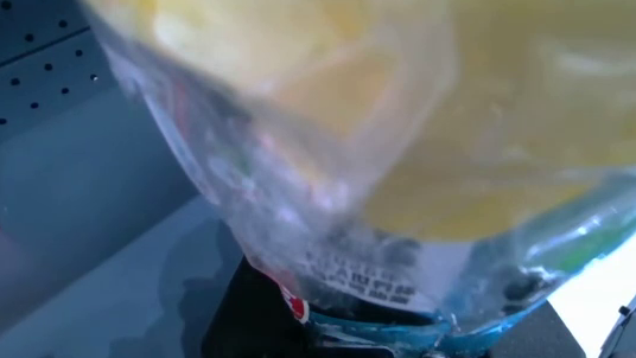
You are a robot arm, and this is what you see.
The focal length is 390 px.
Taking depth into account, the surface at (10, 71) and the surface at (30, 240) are 12.7 cm apart.
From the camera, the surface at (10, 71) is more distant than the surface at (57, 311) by 5.9 cm.
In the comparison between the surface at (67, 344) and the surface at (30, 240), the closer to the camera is the surface at (67, 344).
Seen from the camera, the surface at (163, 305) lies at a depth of 23.5 cm.
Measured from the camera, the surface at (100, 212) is 27.0 cm away.
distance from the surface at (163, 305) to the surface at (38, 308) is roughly 7.0 cm
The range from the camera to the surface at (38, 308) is 23.1 cm.
